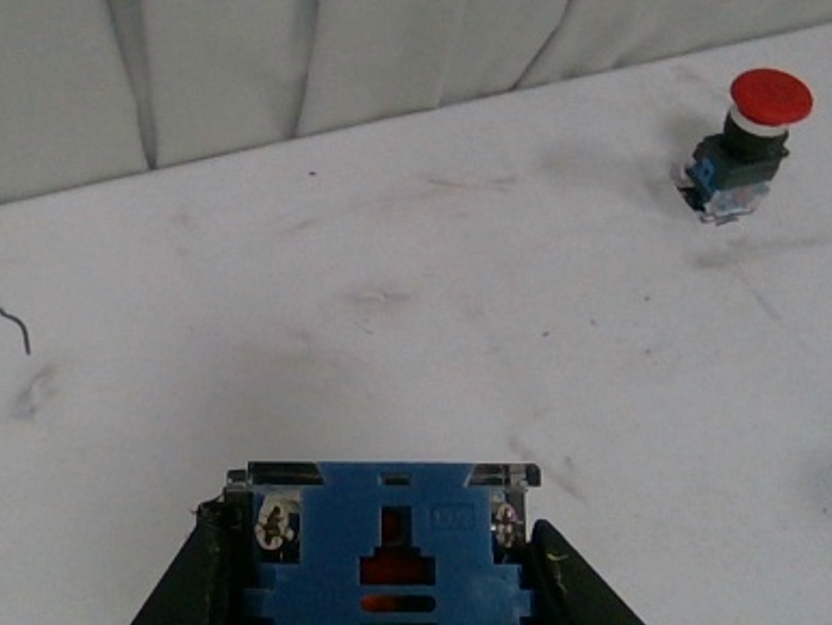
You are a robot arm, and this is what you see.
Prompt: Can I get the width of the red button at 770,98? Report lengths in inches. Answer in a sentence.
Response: Width-wise, the red button at 770,98 comes in at 1.4 inches.

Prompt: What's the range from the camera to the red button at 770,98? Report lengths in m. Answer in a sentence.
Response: The distance from the camera to the red button at 770,98 is 0.410 metres.

